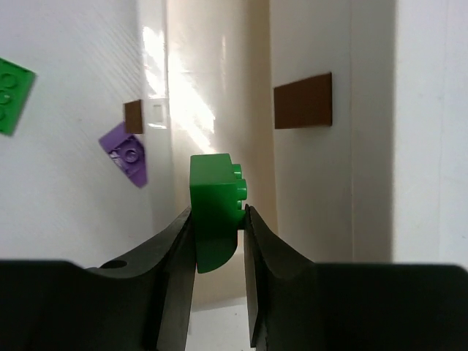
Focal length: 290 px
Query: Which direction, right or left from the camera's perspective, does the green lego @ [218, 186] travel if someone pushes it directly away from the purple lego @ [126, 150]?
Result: right
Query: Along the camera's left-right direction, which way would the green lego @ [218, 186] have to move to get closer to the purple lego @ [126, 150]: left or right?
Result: left
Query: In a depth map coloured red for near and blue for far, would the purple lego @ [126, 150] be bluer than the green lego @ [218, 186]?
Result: yes
